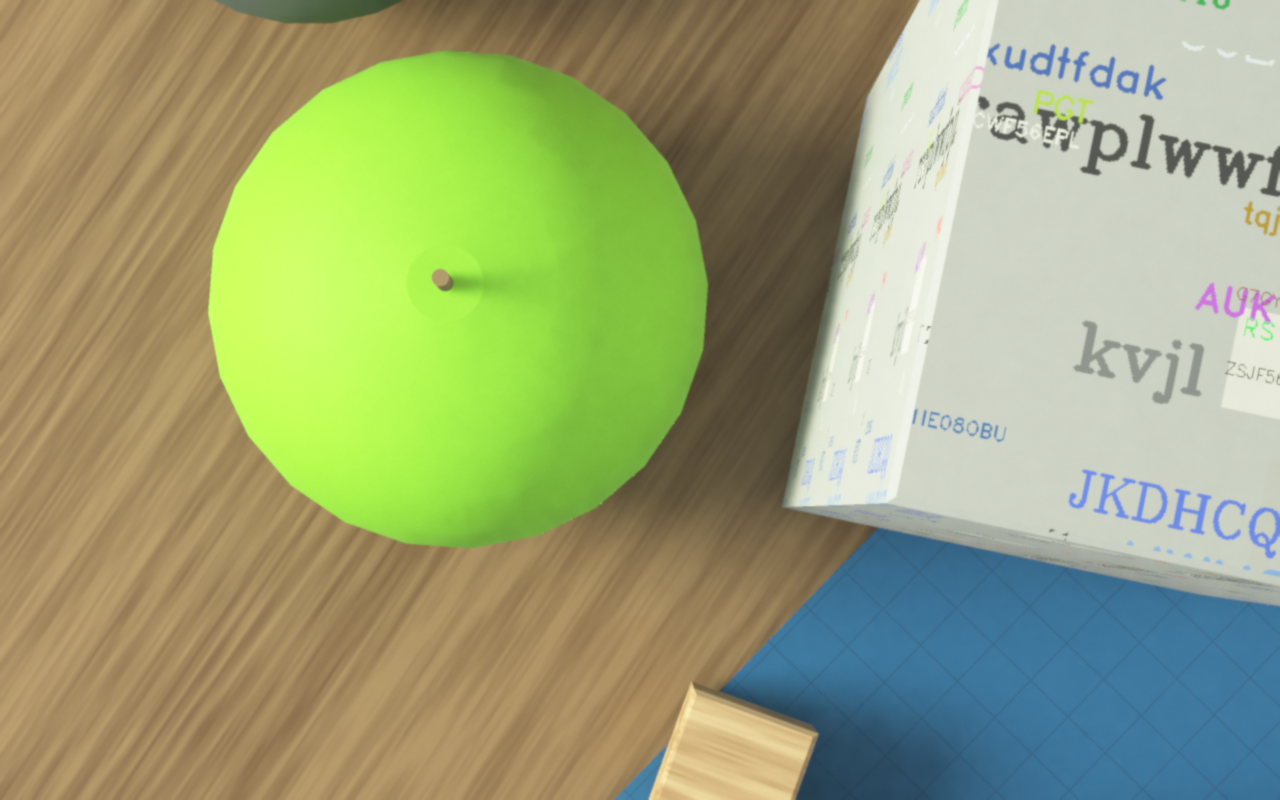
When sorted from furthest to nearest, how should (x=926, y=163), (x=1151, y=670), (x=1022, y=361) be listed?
(x=1151, y=670) > (x=926, y=163) > (x=1022, y=361)

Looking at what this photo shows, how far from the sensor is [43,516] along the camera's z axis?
49.9 centimetres

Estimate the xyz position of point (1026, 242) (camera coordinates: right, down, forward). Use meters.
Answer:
(0.037, -0.015, 0.286)

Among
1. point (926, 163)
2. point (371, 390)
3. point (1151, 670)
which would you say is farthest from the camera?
point (1151, 670)

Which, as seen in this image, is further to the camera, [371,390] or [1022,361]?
[371,390]

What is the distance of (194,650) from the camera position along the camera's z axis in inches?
19.62

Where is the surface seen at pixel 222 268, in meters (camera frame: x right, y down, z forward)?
(-0.064, -0.020, 0.449)

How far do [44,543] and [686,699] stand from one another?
0.112 metres

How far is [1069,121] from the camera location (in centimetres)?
28.6

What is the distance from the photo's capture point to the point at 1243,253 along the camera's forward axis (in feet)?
0.937

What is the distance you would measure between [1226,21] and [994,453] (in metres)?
0.048

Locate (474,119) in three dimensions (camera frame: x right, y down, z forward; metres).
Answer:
(-0.024, -0.041, 0.436)

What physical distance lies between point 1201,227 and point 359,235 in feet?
0.570

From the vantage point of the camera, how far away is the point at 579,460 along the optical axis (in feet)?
1.449

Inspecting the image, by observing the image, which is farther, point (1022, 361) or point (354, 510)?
point (354, 510)

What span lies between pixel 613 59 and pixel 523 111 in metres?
0.065

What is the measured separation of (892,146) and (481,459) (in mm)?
81

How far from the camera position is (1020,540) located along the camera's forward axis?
1.104 feet

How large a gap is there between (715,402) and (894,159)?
12.0cm

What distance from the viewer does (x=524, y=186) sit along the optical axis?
43.3cm

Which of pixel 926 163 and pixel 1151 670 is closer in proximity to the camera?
pixel 926 163

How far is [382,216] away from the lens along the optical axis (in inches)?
16.96

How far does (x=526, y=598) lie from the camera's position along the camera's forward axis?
499 millimetres
